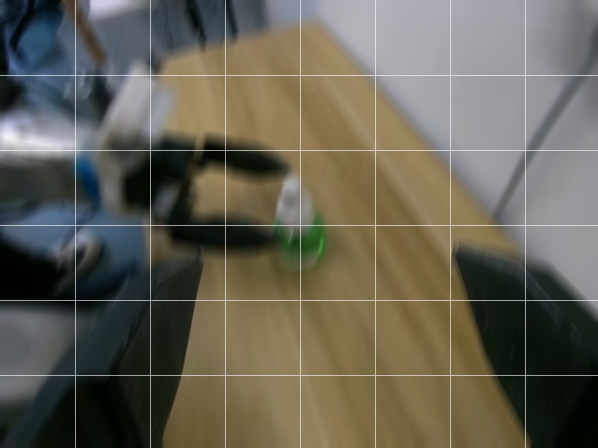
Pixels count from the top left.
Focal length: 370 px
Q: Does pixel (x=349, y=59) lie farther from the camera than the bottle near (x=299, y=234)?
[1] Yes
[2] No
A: 1
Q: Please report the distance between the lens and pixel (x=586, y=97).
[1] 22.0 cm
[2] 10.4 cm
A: 1
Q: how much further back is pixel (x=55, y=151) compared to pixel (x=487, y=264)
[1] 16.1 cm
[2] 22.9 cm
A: 1
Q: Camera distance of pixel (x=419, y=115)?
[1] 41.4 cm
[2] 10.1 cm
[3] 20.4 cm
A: 1
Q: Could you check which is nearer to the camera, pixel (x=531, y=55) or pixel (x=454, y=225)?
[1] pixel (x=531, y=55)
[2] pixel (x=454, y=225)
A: 1
